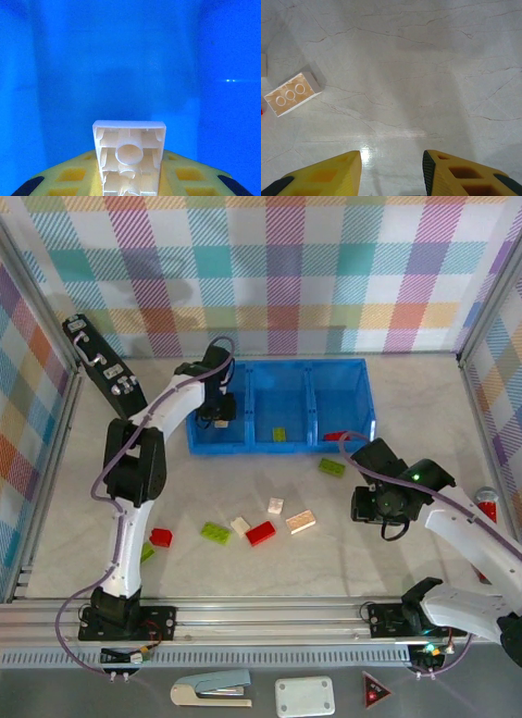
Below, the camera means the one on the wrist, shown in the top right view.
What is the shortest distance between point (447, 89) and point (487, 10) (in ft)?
0.34

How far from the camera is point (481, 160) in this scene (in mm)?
226

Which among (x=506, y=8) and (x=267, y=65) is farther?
(x=267, y=65)

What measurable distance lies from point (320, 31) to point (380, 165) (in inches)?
8.07

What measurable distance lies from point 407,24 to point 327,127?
17.9cm

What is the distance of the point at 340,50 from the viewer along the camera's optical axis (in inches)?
8.27

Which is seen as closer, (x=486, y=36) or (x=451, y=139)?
(x=486, y=36)

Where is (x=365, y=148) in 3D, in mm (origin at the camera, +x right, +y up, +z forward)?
(-35, -72, 234)

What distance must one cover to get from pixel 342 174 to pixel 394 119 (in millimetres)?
161

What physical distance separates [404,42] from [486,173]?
6.79 inches

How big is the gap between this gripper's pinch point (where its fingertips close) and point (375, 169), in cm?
16.6

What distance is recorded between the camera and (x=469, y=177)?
2.76 inches

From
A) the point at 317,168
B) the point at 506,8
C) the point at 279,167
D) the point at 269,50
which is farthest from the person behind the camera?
the point at 279,167

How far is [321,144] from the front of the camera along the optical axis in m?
0.24

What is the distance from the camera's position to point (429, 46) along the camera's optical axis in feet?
0.66

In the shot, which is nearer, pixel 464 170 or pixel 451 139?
pixel 464 170

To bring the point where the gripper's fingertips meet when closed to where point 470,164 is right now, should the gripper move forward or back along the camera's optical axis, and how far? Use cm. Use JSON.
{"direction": "back", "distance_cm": 2.2}

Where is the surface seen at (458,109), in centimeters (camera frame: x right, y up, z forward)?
(9.2, -1.4, 21.4)

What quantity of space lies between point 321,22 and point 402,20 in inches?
4.08

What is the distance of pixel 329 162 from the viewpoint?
74mm

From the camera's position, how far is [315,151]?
241 millimetres

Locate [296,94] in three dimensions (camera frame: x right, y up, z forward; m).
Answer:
(-0.119, 0.005, 0.204)

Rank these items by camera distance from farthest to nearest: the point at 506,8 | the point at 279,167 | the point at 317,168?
the point at 279,167 > the point at 506,8 > the point at 317,168

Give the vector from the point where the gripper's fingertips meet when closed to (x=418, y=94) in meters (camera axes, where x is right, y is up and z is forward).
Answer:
(0.037, 0.040, 0.121)

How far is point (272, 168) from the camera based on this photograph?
0.25 m

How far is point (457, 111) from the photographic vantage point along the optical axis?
8.44 inches

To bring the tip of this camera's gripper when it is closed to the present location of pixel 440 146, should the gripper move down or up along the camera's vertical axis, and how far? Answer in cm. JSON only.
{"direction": "down", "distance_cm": 3.3}
